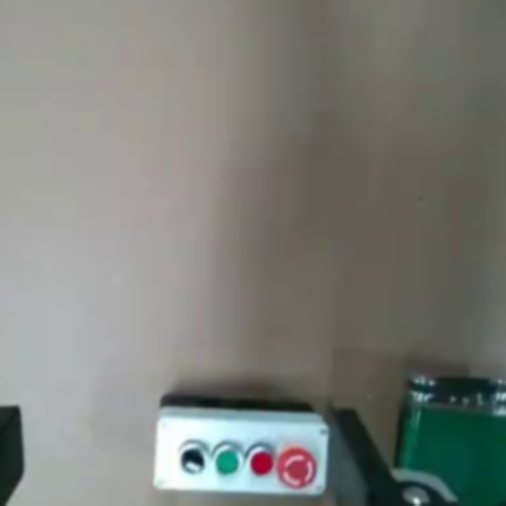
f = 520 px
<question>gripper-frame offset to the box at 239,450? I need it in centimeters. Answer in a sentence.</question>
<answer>Go 3.5 cm right, 18.9 cm down and 32.8 cm forward.</answer>
